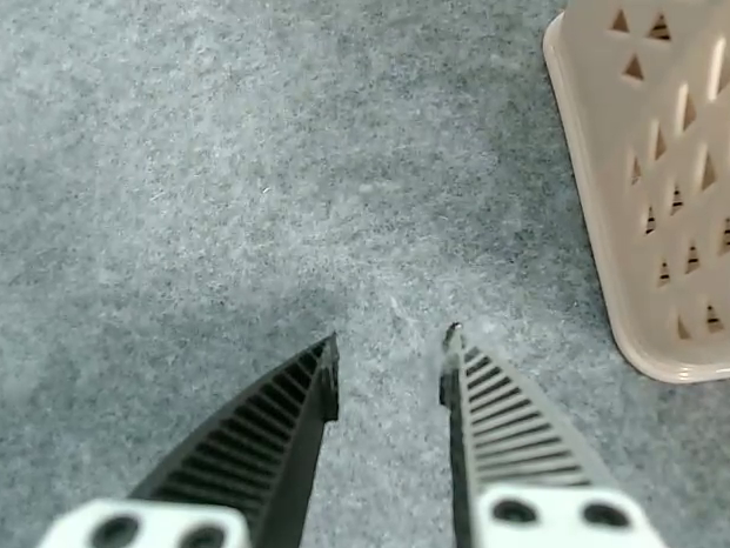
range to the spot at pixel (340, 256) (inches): 7.5
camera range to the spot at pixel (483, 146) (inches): 7.8
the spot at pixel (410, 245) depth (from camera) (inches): 7.5
